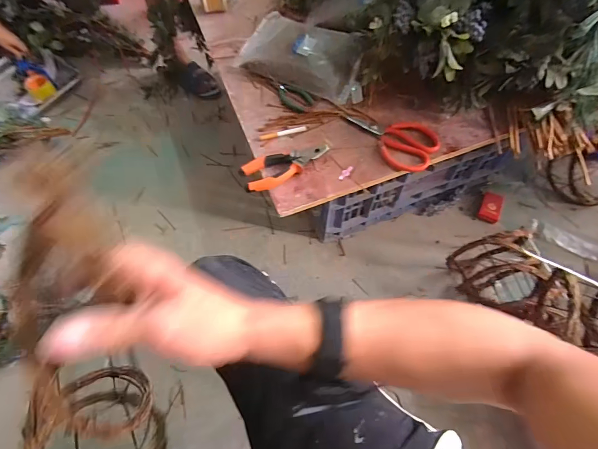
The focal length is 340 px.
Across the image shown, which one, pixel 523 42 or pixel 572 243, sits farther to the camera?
pixel 572 243

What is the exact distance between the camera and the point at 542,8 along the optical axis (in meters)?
0.501

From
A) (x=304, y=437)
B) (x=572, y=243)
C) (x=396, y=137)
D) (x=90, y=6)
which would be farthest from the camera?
(x=90, y=6)

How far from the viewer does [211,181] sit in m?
1.121

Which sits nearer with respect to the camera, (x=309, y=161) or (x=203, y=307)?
(x=203, y=307)

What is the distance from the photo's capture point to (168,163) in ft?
3.775

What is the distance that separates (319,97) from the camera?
0.661 m

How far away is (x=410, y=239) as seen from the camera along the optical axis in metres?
1.030

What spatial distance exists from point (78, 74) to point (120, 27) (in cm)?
24.4

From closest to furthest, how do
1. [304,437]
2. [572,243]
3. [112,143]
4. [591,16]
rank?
[304,437], [591,16], [572,243], [112,143]

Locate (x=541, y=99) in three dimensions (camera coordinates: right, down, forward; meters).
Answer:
(0.414, -0.213, 0.609)

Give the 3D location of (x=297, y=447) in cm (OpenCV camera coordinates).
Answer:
(-0.2, 26.4, 39.9)

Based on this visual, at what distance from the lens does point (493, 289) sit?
945 millimetres

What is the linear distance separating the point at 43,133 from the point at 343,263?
1070 millimetres

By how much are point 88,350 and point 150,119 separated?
1.190m

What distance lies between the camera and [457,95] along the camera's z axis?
620 millimetres

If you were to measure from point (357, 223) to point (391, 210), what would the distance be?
0.113 meters

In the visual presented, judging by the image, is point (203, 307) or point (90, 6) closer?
point (203, 307)

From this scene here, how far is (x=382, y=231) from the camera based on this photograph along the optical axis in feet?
3.400

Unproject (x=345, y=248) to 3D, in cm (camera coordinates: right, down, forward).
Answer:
(13.4, 7.1, 99.8)

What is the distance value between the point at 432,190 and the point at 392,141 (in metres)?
0.480

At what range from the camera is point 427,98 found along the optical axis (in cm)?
66.3

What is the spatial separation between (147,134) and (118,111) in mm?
141
